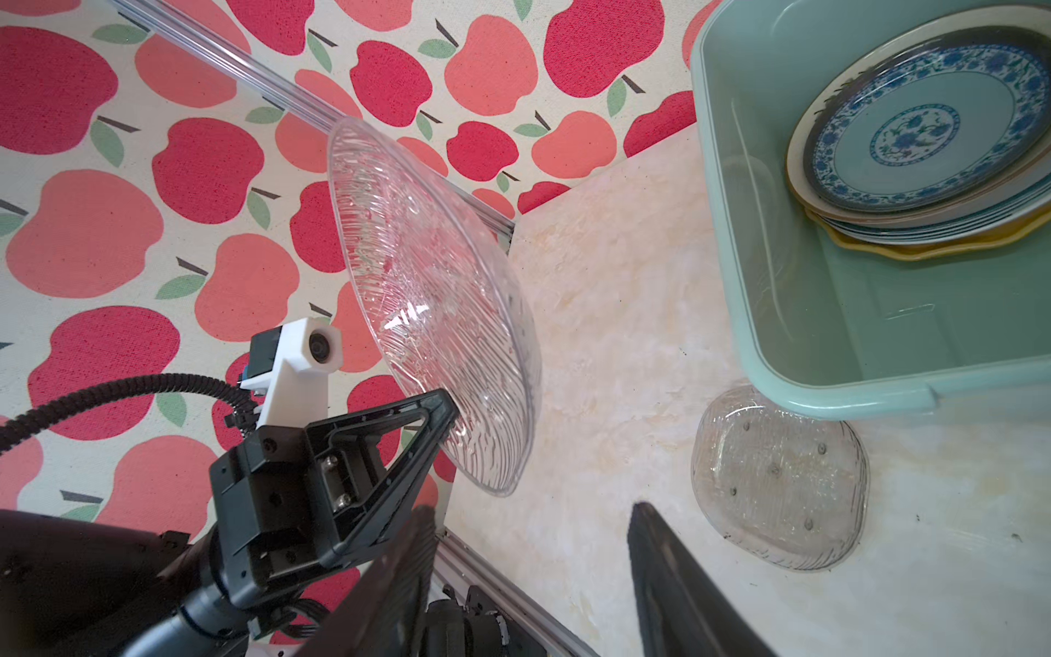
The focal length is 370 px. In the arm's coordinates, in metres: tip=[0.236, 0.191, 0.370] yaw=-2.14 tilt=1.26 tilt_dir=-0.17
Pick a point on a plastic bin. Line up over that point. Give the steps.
Plastic bin: at (862, 334)
Spot straight below the gripper: (888, 561)
Offset right in the image ≈ 0.055 m (measured parallel to the ground, though from here the point appears left of the landing spot)
Offset up in the image ≈ 0.162 m
Image right, in the arm's axes = (cos(yaw), sin(yaw)) = (cos(-2.14), sin(-2.14)) = (-0.539, -0.842)
Image up, in the arm's axes = (-sin(yaw), cos(yaw)) = (0.842, -0.539)
Move = offset right * image right + offset up * image up = 0.055 * (-0.539, -0.842) + 0.162 * (0.842, -0.539) = (0.107, -0.134) m
Goal = tip + move = (0.236, 0.191) + (0.107, -0.134) = (0.343, 0.057) m
Distance to move = sqrt(0.107^2 + (-0.134)^2) = 0.171 m
Lined up before the move (within 0.02 m)? 0.171 >= 0.02, so no
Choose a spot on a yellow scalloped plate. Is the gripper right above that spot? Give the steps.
Yellow scalloped plate: at (936, 249)
Spot straight below the gripper: (888, 561)
Offset right in the image ≈ 0.125 m
Offset up in the image ≈ 0.195 m
Image right, in the arm's axes = (cos(yaw), sin(yaw)) = (cos(-2.14), sin(-2.14)) = (-0.539, -0.842)
Image up, in the arm's axes = (-sin(yaw), cos(yaw)) = (0.842, -0.539)
Move = offset right * image right + offset up * image up = 0.125 * (-0.539, -0.842) + 0.195 * (0.842, -0.539) = (0.097, -0.210) m
Goal = tip + move = (0.236, 0.191) + (0.097, -0.210) = (0.333, -0.019) m
Distance to move = sqrt(0.097^2 + (-0.210)^2) = 0.231 m
Lined up (within 0.02 m)? 0.231 >= 0.02, so no
